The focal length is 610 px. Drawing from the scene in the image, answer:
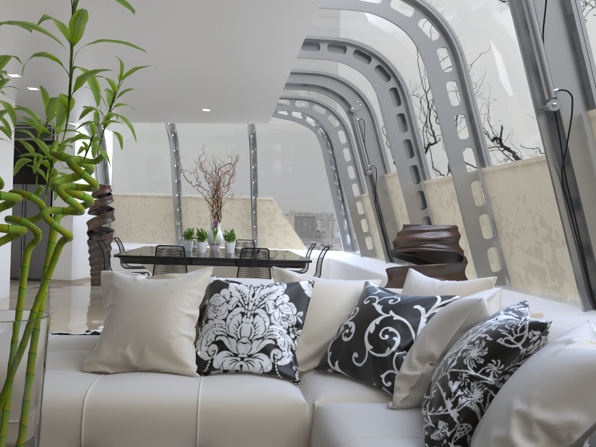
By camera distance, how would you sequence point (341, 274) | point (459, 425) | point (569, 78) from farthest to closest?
1. point (341, 274)
2. point (569, 78)
3. point (459, 425)

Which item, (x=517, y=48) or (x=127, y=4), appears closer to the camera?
(x=127, y=4)

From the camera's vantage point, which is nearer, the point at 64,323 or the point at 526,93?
the point at 526,93

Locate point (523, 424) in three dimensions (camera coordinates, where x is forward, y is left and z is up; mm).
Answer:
(1526, -563, -502)

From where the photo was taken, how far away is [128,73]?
140 cm

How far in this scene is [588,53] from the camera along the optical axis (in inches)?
142

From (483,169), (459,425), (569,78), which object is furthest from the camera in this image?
(483,169)

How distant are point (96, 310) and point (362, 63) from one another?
4540 millimetres

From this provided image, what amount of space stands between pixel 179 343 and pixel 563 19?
2.90 metres

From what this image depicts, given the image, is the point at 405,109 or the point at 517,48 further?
the point at 405,109

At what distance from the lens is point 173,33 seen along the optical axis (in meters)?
5.50

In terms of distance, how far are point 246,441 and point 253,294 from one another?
2.40 feet

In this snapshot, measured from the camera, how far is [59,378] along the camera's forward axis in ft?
8.54

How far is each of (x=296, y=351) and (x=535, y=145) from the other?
2546 millimetres

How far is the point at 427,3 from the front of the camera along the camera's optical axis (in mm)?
5148

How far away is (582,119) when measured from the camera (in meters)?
3.67

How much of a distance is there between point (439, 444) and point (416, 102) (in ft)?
16.8

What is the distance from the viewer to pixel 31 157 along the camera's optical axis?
11.1m

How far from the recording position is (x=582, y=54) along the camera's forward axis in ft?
11.9

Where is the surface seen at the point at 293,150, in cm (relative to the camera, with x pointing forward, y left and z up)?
(1151, 9, 139)

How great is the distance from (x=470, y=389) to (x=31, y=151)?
149 centimetres

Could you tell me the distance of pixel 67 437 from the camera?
2.38m

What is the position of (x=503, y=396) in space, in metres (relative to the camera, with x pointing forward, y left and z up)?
(1.67, -0.56, -0.47)
